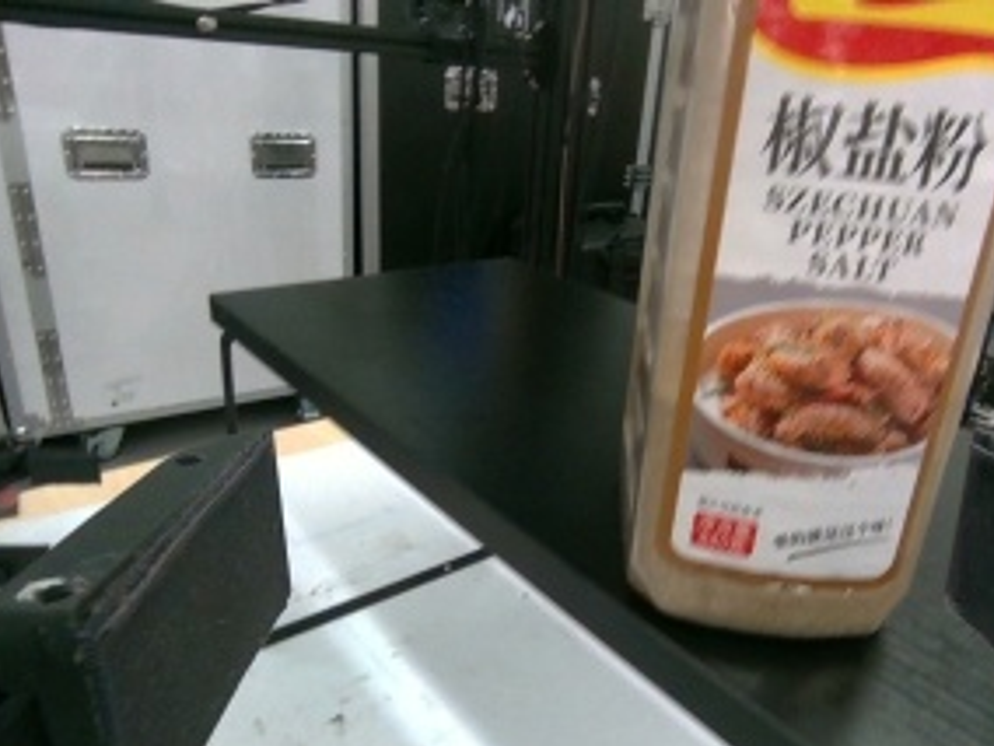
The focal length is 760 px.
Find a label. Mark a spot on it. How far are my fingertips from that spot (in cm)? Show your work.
Where the fingertips would meet: at (605, 463), depth ≈ 11.2 cm
Label: at (873, 117), depth ≈ 14.1 cm
Ahead = object depth - fingertip depth = 14.1 - 11.2 = 2.9 cm
Right of the fingertips ≈ 5.2 cm
Down from the fingertips ≈ -6.3 cm
Distance = √(ahead² + right² + down²) = √(2.9² + 5.2² + (-6.3)²) = 8.7 cm
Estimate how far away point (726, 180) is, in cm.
15.0
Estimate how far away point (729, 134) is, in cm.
14.7
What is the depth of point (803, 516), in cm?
16.9
